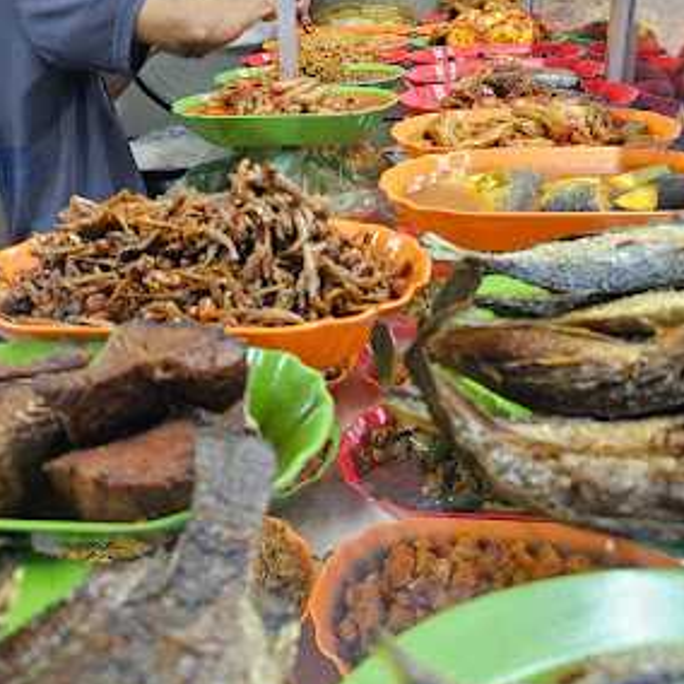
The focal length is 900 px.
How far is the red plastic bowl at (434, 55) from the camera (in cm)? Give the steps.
Edges: (407, 58), (453, 52)
Actual size: about 7.2 cm
Apparent size = sqrt((453 - 407)^2 + (58 - 52)^2) = 46 px
Distance = focal length * actual size / apparent size = 900 * 7.2 / 46 = 140.9 cm
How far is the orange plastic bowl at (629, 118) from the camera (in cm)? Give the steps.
Edges: (391, 136), (679, 123)
Actual size: about 27.7 cm
Apparent size = sqrt((679 - 391)^2 + (136 - 123)^2) = 288 px
Distance = focal length * actual size / apparent size = 900 * 27.7 / 288 = 86.6 cm
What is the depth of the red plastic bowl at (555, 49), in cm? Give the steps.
Edges: (532, 51), (584, 49)
Actual size: about 8.0 cm
Apparent size = sqrt((584 - 532)^2 + (51 - 49)^2) = 52 px
Distance = focal length * actual size / apparent size = 900 * 8.0 / 52 = 138.5 cm
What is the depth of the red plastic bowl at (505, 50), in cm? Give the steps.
Edges: (478, 51), (532, 51)
Actual size: about 8.5 cm
Apparent size = 532 - 478 = 54 px
Distance = focal length * actual size / apparent size = 900 * 8.5 / 54 = 141.7 cm
